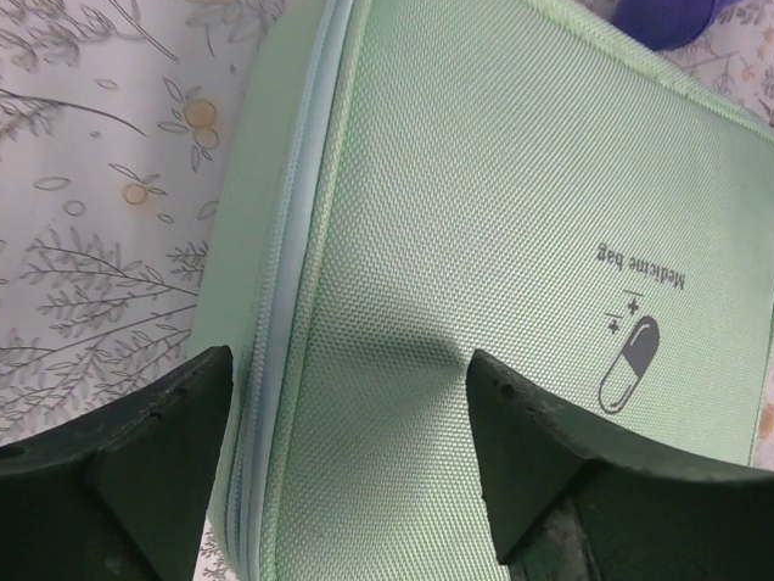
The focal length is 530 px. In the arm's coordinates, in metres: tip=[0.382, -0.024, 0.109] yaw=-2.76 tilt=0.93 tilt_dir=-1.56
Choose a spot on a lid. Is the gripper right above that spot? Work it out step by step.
Lid: at (517, 214)
Where the gripper would land: (345, 360)
Offset right in the picture ≈ 0.054 m
Offset up in the picture ≈ 0.043 m
Picture right, in the arm's axes = (cos(yaw), sin(yaw)) = (cos(-2.76), sin(-2.76)) = (-0.928, -0.372)
Picture up, in the arm's axes = (-sin(yaw), cos(yaw)) = (0.372, -0.928)
Move = offset right × picture right + offset up × picture up = 0.054 × (-0.928, -0.372) + 0.043 × (0.372, -0.928) = (-0.034, -0.060) m
Target = tip + move = (0.382, -0.024) + (-0.034, -0.060) = (0.348, -0.084) m
Length of the move = √((-0.034)² + (-0.060)²) = 0.069 m
Lined up (within 0.02 m)? 0.069 ≥ 0.02, so no
